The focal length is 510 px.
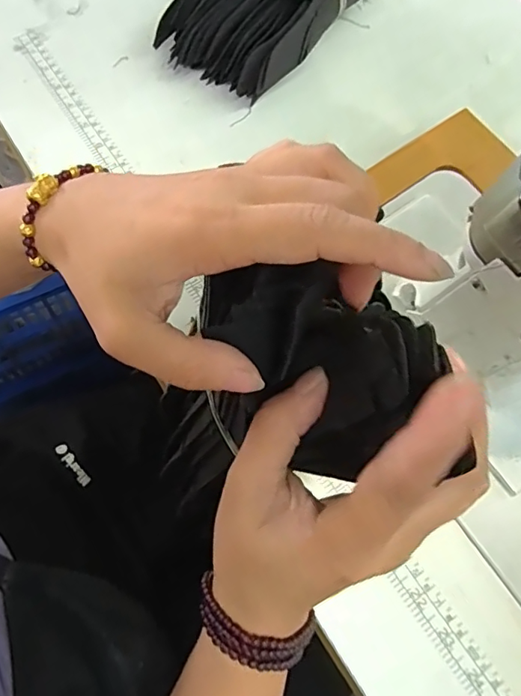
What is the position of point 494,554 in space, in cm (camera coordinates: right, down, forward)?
(14.5, 12.7, 36.0)

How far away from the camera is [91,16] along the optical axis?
1.461ft

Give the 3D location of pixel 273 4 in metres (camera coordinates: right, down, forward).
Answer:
(0.010, -0.296, 0.412)

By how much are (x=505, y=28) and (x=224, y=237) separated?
52.6 centimetres

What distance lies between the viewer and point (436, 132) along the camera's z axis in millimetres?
431

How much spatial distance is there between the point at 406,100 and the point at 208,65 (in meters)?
0.185

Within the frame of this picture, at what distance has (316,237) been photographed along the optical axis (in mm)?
149

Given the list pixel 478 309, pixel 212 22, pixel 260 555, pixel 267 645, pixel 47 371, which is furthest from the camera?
pixel 47 371

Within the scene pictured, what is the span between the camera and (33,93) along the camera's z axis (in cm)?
41.4

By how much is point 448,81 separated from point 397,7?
0.105 metres

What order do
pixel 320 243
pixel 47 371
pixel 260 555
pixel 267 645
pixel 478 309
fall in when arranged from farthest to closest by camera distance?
1. pixel 47 371
2. pixel 478 309
3. pixel 267 645
4. pixel 260 555
5. pixel 320 243

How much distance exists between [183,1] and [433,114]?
246 millimetres

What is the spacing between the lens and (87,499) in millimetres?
445

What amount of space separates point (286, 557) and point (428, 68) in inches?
18.81

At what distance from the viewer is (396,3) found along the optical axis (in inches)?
20.06

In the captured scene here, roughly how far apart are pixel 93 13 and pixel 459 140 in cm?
35.7

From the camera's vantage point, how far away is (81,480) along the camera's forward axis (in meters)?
0.451

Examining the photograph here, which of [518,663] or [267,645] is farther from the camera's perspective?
[518,663]

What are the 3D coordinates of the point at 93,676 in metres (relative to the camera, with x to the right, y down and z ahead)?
(-0.113, 0.212, 0.348)

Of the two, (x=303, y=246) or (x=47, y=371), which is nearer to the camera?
(x=303, y=246)

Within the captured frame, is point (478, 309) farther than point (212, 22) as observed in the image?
No

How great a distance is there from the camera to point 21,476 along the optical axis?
419mm

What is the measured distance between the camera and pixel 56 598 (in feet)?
1.184
